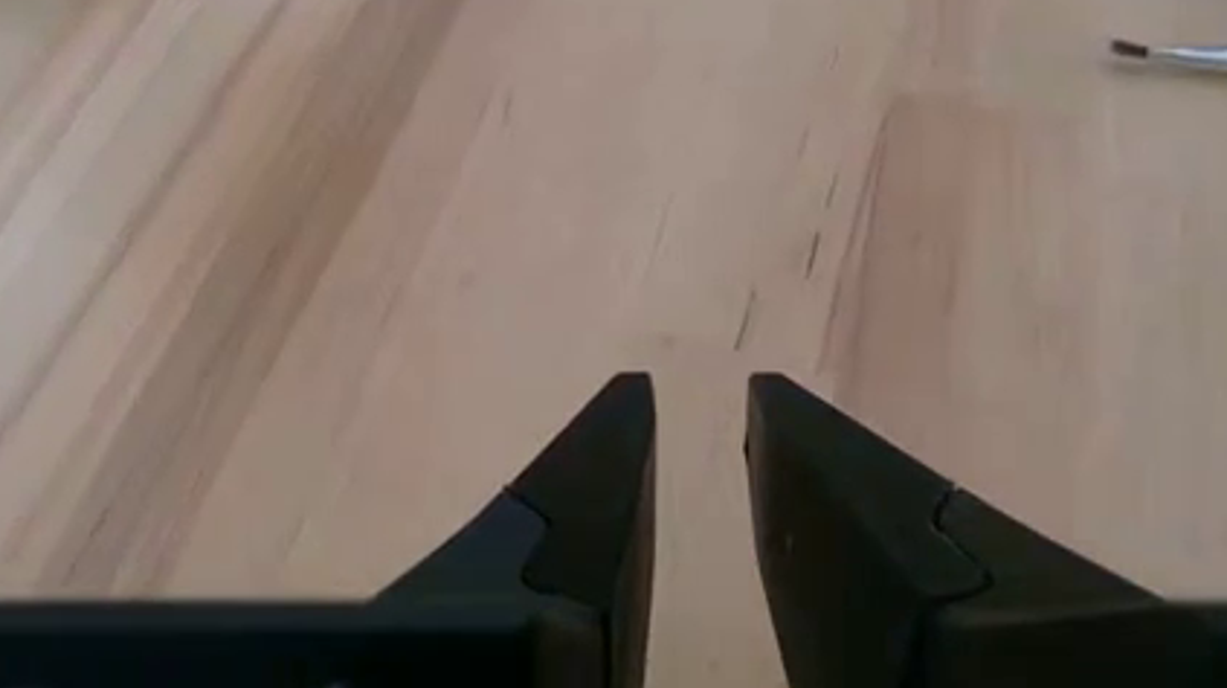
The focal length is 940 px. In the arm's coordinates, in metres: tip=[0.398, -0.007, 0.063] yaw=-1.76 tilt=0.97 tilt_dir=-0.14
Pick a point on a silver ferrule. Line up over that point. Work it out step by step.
Silver ferrule: pixel (1219, 59)
Going straight down, the gripper lands at: (704, 592)
Gap right in the picture ≈ 0.125 m
Gap up in the picture ≈ 0.116 m
Picture right, in the arm's axes = (cos(yaw), sin(yaw)) = (cos(-1.76), sin(-1.76)) = (-0.188, -0.982)
Picture up, in the arm's axes = (-sin(yaw), cos(yaw)) = (0.982, -0.188)
Move = gap right × picture right + gap up × picture up = 0.125 × (-0.188, -0.982) + 0.116 × (0.982, -0.188) = (0.090, -0.145) m
Target = tip + move = (0.398, -0.007) + (0.090, -0.145) = (0.488, -0.152) m
Distance to move = √(0.090² + (-0.145)²) = 0.171 m
Lined up already (within 0.02 m)? 0.171 ≥ 0.02, so no
